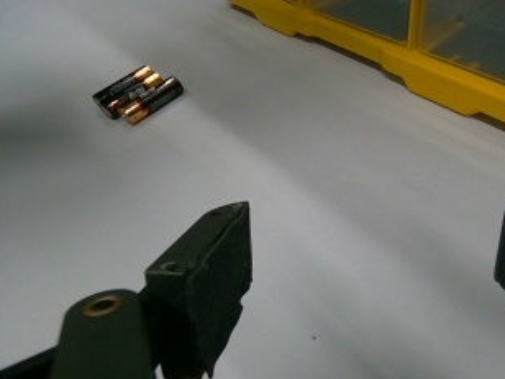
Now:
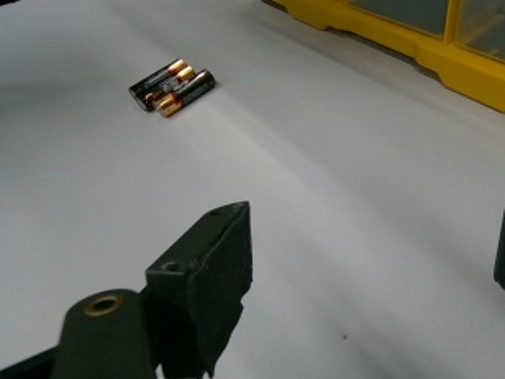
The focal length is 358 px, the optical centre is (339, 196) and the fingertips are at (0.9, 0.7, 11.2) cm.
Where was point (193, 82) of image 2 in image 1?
[161, 88]
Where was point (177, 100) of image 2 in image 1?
[144, 107]
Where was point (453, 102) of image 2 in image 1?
[418, 107]
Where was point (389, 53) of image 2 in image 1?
[357, 59]
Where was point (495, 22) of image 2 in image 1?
[456, 29]
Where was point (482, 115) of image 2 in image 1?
[446, 119]
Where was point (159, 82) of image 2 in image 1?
[125, 89]
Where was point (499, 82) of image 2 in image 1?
[460, 87]
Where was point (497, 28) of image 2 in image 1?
[458, 35]
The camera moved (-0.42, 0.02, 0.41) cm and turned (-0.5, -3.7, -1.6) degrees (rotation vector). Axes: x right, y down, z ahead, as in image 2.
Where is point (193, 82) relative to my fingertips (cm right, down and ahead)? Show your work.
Match in image 1: (161, 88)
Lens distortion: small
Without the rotation = (161, 88) rotated by (0.5, 3.7, 1.6) degrees = (192, 83)
Shift in x = 192 − 193 = -1 px, too small to triangulate
Estimated depth ≈ 27.6 cm
Right of the camera = (x − centre x) × depth / focal length = (193 − 339) × 27.6 / 358 = -11.3 cm
Down from the camera = (y − centre y) × depth / focal length = (82 − 196) × 27.6 / 358 = -8.8 cm
Offset = (right, down, depth) − fingertips = (-11.3, -8.8, 27.6) − (0.9, 0.7, 11.2) = (-12.2, -9.5, 16.4) cm
If I closed now, would that point be between the fingertips? no
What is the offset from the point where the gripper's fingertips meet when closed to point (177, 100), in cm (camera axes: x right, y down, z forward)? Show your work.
Match in image 1: (144, 107)
Lens distortion: small
Without the rotation = (144, 107) rotated by (0.5, 3.7, 1.6) degrees = (175, 102)
Shift in x = 175 − 177 = -2 px, too small to triangulate
Estimated depth ≈ 26.9 cm
Right of the camera = (x − centre x) × depth / focal length = (177 − 339) × 26.9 / 358 = -12.2 cm
Down from the camera = (y − centre y) × depth / focal length = (100 − 196) × 26.9 / 358 = -7.2 cm
Offset = (right, down, depth) − fingertips = (-12.2, -7.2, 26.9) − (0.9, 0.7, 11.2) = (-13.1, -7.9, 15.7) cm
If I closed now, would that point be between the fingertips? no
